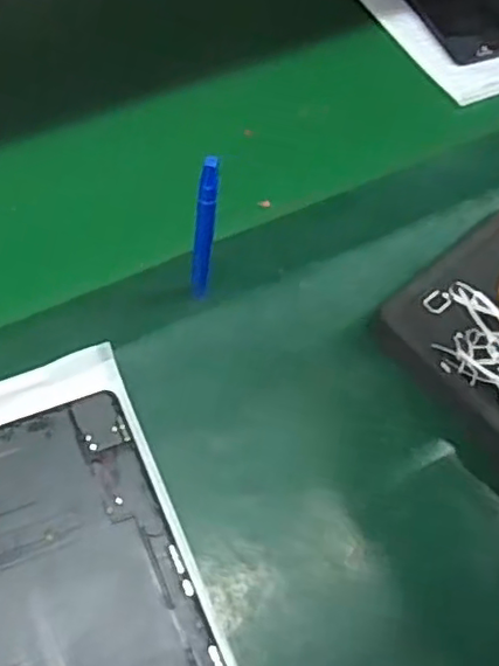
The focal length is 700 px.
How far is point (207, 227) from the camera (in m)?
0.360
